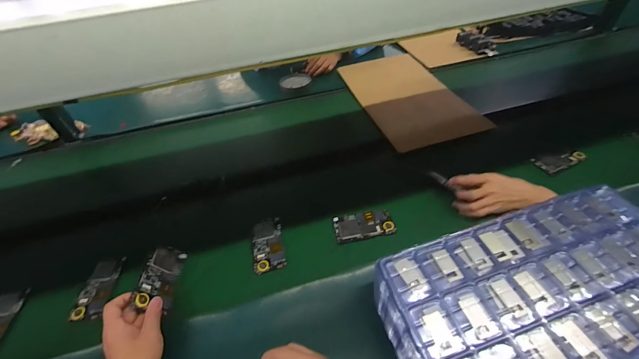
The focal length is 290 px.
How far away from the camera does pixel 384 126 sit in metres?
0.857

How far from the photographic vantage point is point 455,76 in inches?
45.87

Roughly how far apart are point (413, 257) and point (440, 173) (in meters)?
0.396

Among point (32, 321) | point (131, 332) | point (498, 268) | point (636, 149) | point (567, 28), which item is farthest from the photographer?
point (567, 28)

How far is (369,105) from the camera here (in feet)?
3.005

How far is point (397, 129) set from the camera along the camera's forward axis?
842mm

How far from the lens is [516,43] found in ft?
3.740

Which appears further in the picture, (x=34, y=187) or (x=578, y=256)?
(x=34, y=187)

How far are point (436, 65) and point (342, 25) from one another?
1.133 meters

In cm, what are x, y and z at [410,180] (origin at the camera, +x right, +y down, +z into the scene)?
(23.6, 0.2, 73.8)

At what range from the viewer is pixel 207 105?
100.3cm

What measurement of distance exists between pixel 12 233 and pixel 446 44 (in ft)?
4.925

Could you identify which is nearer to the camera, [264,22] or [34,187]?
[264,22]

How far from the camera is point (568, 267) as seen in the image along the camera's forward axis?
0.371 metres

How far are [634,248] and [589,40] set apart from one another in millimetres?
1209

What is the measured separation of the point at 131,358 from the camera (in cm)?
40.2

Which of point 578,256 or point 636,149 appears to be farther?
point 636,149

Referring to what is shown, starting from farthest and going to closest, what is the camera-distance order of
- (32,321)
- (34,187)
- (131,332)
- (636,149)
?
(34,187) > (636,149) > (32,321) > (131,332)

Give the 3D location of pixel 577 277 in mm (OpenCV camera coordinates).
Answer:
(327, 125, 363)

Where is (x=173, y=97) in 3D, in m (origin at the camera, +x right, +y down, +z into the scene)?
(-0.544, -0.306, 1.066)

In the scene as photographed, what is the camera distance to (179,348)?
1.513 feet

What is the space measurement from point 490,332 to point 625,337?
0.145 m

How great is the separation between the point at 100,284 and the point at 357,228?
20.42 inches
